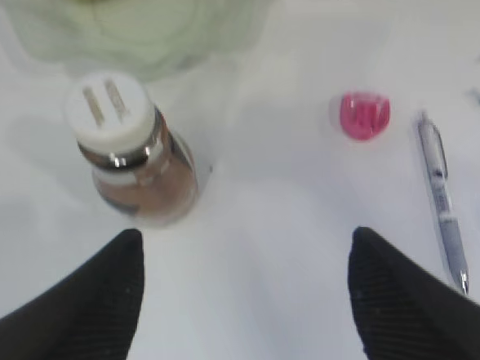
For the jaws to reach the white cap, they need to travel 5.2 centimeters left, 3.3 centimeters up and 4.8 centimeters forward.
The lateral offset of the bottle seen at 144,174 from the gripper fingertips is 4.7 centimeters left.
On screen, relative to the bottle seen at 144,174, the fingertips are lower.
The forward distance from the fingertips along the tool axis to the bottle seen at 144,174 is 7.1 centimeters.
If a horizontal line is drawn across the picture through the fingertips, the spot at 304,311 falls below it.
